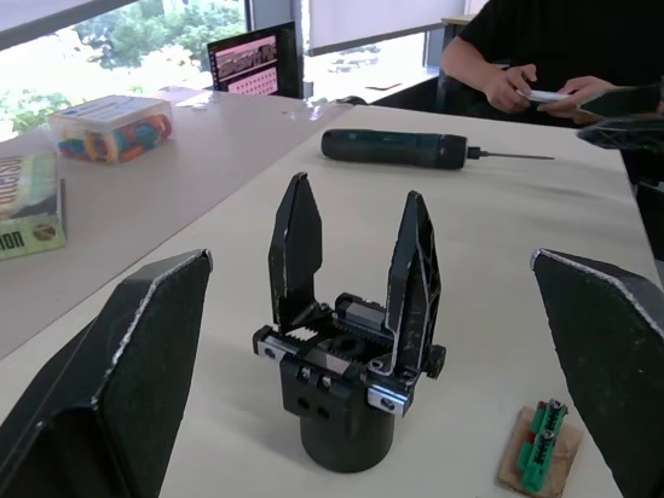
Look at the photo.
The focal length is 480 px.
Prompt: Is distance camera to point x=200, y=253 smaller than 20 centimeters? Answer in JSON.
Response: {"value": true}

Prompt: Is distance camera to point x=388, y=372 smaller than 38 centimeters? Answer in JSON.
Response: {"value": true}

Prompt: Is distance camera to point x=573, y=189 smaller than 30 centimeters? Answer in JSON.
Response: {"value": false}

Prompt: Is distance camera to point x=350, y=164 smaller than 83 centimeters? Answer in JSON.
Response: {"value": true}

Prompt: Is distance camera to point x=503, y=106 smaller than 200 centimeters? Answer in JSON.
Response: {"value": true}

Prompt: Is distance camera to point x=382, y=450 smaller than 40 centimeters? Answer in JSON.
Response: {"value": true}

